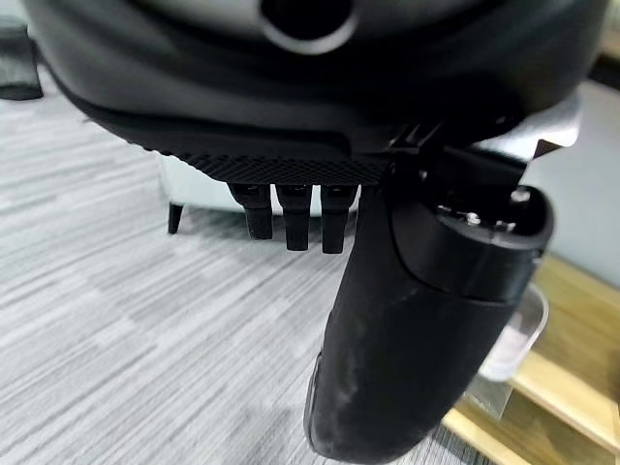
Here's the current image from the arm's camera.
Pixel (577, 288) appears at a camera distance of 53 centimeters.
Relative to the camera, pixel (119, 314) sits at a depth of 68 centimeters.
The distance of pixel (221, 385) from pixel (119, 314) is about 30 centimeters.
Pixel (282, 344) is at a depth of 71 centimeters.
